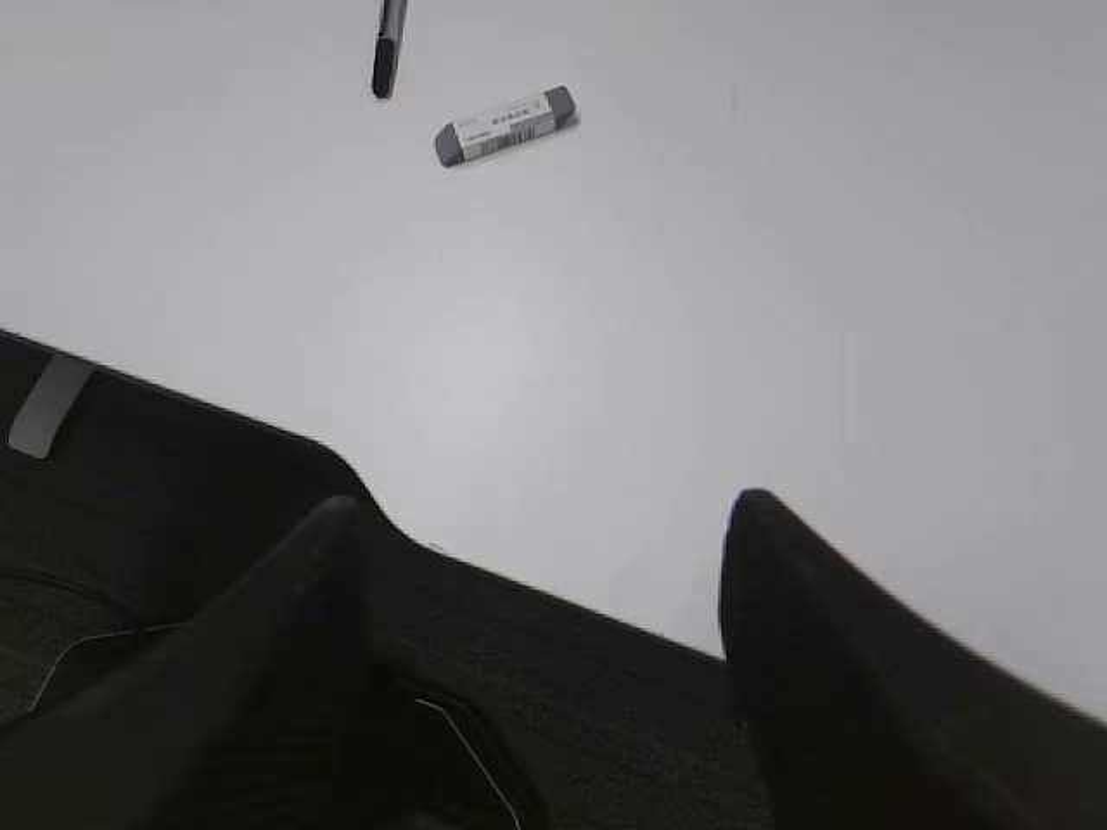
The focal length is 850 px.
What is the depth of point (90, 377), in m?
1.13
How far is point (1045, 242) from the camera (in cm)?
35.4
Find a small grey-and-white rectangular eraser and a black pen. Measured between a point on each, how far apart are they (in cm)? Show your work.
Small grey-and-white rectangular eraser: at (474, 137), depth: about 37.4 cm
Black pen: at (390, 44), depth: about 39.7 cm
Offset across the image: about 6.5 cm
Depth offset = 39.7 - 37.4 = 2.3 cm
Distance = sqrt(offset across the image^2 + depth offset^2) = sqrt(6.5^2 + 2.3^2) = 6.9 cm
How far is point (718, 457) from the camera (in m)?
0.33
